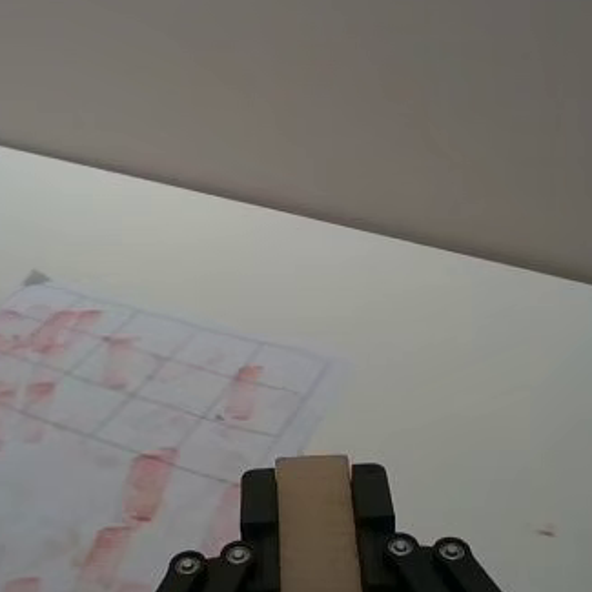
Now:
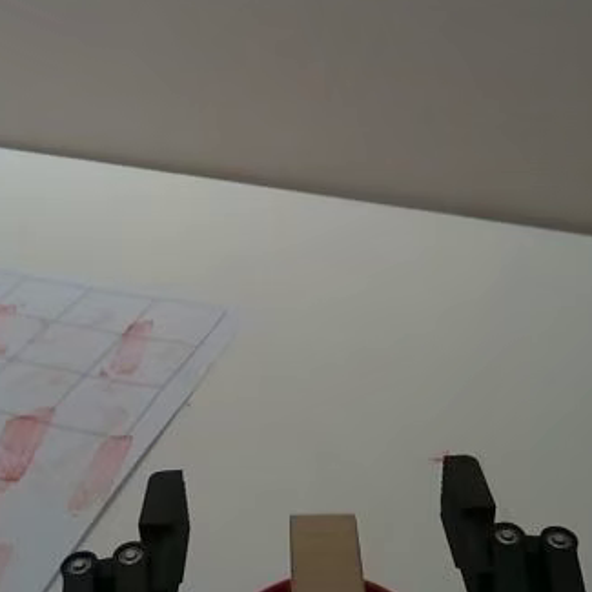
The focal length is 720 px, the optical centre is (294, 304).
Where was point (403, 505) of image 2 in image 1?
[511, 576]
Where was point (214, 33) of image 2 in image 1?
[324, 83]
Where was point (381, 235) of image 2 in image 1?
[476, 292]
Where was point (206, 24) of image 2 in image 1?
[318, 74]
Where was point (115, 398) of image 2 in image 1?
[233, 443]
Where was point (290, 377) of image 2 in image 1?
[396, 435]
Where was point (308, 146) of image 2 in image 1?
[406, 196]
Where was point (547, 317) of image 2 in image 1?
out of view
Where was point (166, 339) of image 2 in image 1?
[276, 386]
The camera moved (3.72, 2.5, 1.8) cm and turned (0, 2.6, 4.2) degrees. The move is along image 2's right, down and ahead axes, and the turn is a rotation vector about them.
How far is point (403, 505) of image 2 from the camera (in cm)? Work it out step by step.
In image 1: (511, 576)
Lens distortion: small
Without the rotation = (511, 576) rotated by (0, -2.6, -4.2) degrees = (495, 557)
Shift in x = 495 − 403 = 92 px
Pixels from centre = 495 − 294 = 201 px
Depth = (focal length × move right − pixels from centre × move ahead) / shift = (720 × 3.72 − 201 × 1.8) / 92 = (2678.4 − 361.8) / 92 = 2316.6 / 92 = 25.2 cm
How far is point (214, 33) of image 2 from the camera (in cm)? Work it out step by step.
In image 1: (324, 83)
Lens distortion: small
Without the rotation = (324, 83) rotated by (0, -2.6, -4.2) degrees = (275, 83)
Shift in x = 275 − 214 = 61 px
Pixels from centre = 275 − 294 = -19 px
Depth = (focal length × move right − pixels from centre × move ahead) / shift = (720 × 3.72 − (-19) × 1.8) / 61 = (2678.4 − (-34.2)) / 61 = 2712.6 / 61 = 44.5 cm
